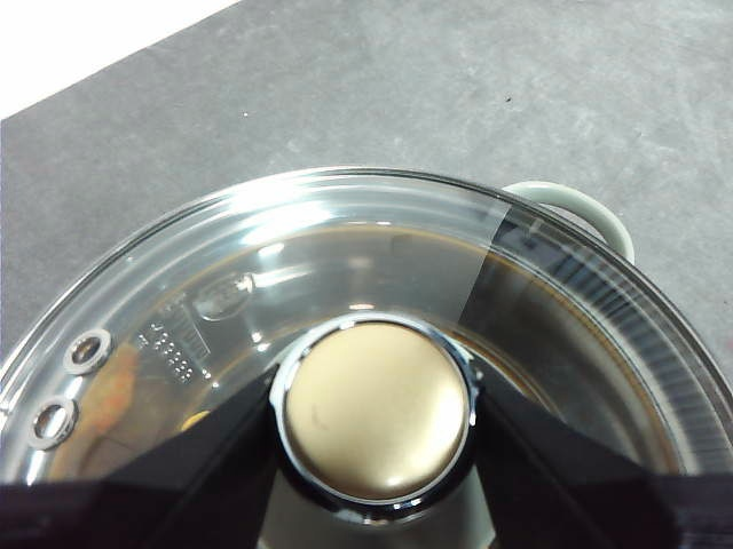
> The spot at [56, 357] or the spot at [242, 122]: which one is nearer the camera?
The nearer to the camera, of the spot at [56, 357] and the spot at [242, 122], is the spot at [56, 357].
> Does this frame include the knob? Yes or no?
yes
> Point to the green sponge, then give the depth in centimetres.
I don't see any green sponge in this image.
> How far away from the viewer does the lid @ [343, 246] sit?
The camera's distance to the lid @ [343, 246] comes out to 21.9 cm.
